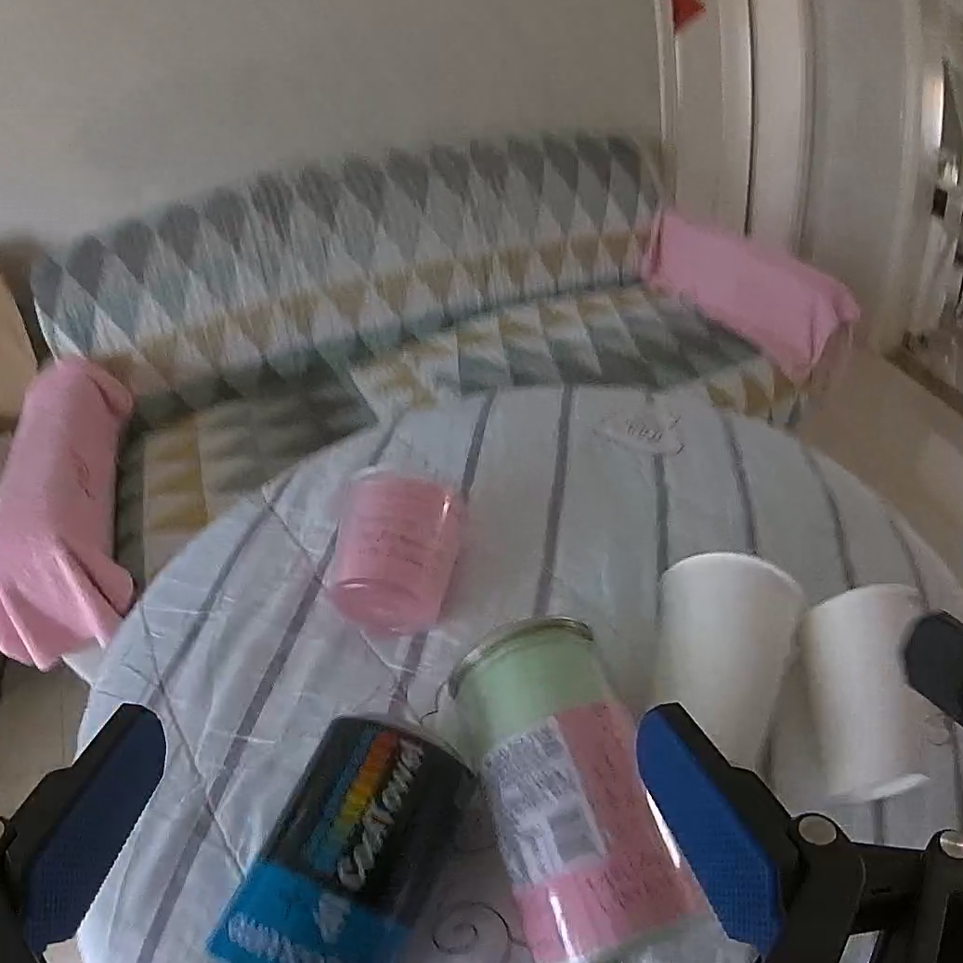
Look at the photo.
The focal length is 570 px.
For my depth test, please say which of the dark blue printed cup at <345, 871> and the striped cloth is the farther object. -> striped cloth
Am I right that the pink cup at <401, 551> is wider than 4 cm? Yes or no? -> yes
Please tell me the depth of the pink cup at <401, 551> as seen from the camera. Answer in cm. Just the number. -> 28.1
